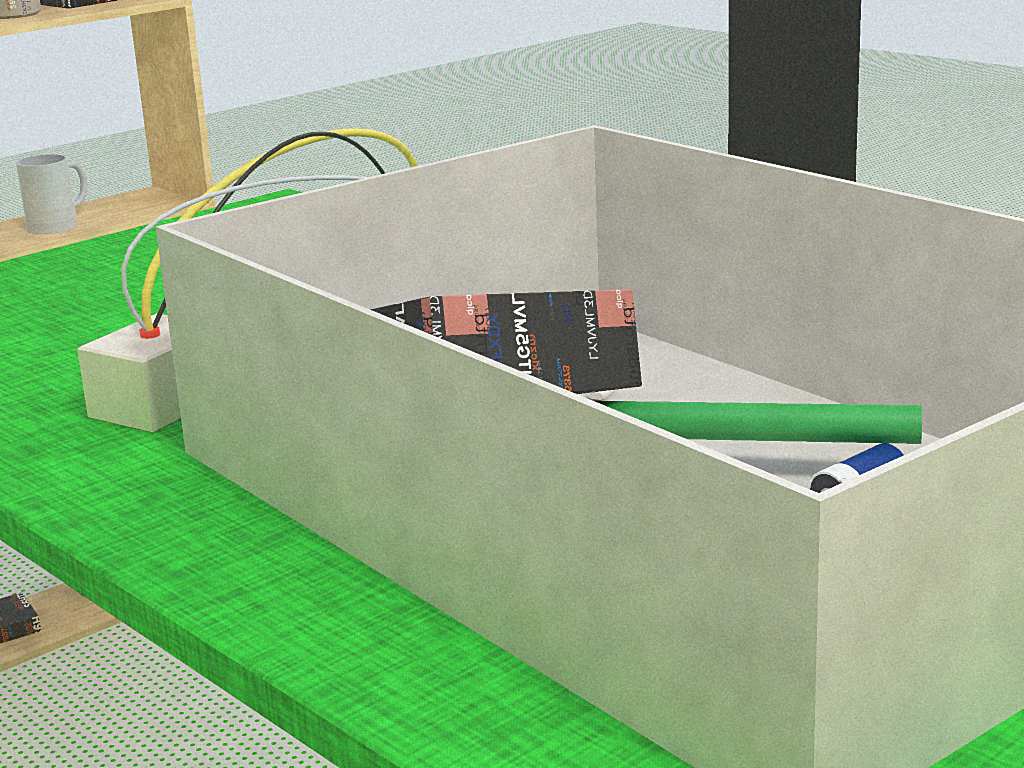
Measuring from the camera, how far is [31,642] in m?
2.364

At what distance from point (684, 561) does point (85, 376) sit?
24.85 inches

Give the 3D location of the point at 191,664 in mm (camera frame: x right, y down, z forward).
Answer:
(-188, 164, 952)

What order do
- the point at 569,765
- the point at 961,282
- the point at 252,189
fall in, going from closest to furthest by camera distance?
the point at 569,765 < the point at 961,282 < the point at 252,189

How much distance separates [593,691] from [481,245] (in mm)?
529

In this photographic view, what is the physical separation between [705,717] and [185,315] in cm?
51.0

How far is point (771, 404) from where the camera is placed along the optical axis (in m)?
1.067

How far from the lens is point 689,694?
0.779 metres

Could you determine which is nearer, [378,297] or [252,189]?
[378,297]

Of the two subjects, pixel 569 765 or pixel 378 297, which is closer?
pixel 569 765

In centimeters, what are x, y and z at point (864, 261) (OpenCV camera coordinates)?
(24.8, -8.6, 114.3)

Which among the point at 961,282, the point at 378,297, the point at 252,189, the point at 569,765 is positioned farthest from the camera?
the point at 252,189

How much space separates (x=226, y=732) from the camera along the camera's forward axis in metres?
2.142

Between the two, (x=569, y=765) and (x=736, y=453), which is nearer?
(x=569, y=765)

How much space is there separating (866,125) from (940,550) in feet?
15.188

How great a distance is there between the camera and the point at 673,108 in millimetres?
5553

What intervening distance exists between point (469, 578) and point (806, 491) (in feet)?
0.919

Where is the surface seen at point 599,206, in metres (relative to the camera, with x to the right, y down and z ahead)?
(0.073, -0.148, 1.357)

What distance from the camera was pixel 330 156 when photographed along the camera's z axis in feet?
16.861

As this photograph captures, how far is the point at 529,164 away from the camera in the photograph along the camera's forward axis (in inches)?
51.30

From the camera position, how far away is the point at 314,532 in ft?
3.442

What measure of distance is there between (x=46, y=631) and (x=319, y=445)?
152.6 centimetres

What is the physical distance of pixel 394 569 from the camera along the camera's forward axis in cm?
97.8
